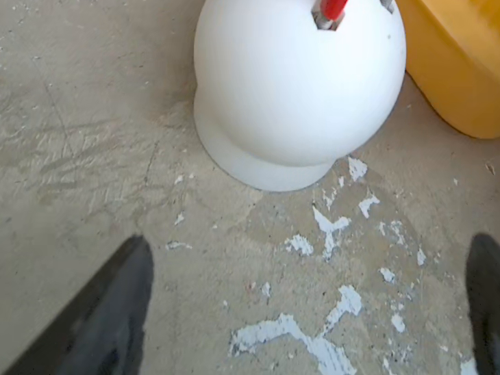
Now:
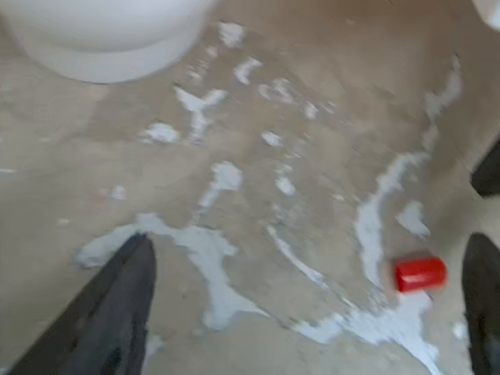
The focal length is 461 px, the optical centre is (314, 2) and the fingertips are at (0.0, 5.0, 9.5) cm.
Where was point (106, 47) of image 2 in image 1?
[276, 160]
